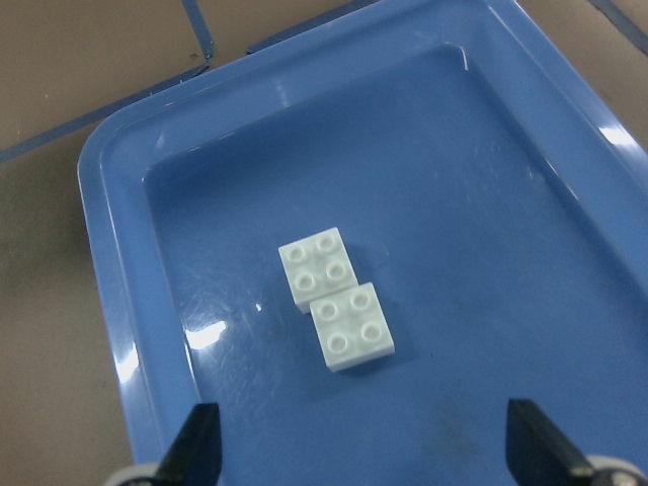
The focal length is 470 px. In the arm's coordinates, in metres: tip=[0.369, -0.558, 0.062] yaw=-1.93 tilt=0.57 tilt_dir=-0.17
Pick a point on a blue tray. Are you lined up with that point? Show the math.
Blue tray: at (428, 129)
Where the gripper would land: (370, 430)
Error right in the picture ~ 0.044 m
Error up in the picture ~ 0.162 m
Picture right, in the arm's axes = (cos(yaw), sin(yaw)) = (cos(-1.93), sin(-1.93)) = (-0.352, -0.936)
Picture up, in the arm's axes = (-sin(yaw), cos(yaw)) = (0.936, -0.352)
Move = error right * picture right + error up * picture up = 0.044 * (-0.352, -0.936) + 0.162 * (0.936, -0.352) = (0.136, -0.098) m
Goal = tip + move = (0.369, -0.558) + (0.136, -0.098) = (0.505, -0.656) m
Length of the move = sqrt(0.136**2 + (-0.098)**2) = 0.168 m
Lined up (within 0.02 m)? 0.168 >= 0.02, so no
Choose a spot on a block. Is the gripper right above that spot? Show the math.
Block: at (354, 334)
Where the gripper would land: (370, 430)
Error right in the picture ~ -0.004 m
Error up in the picture ~ 0.038 m
Picture right, in the arm's axes = (cos(yaw), sin(yaw)) = (cos(-1.93), sin(-1.93)) = (-0.352, -0.936)
Picture up, in the arm's axes = (-sin(yaw), cos(yaw)) = (0.936, -0.352)
Move = error right * picture right + error up * picture up = -0.004 * (-0.352, -0.936) + 0.038 * (0.936, -0.352) = (0.037, -0.010) m
Goal = tip + move = (0.369, -0.558) + (0.037, -0.010) = (0.406, -0.568) m
Length of the move = sqrt(0.037**2 + (-0.010)**2) = 0.038 m
Lined up (within 0.02 m)? 0.038 >= 0.02, so no
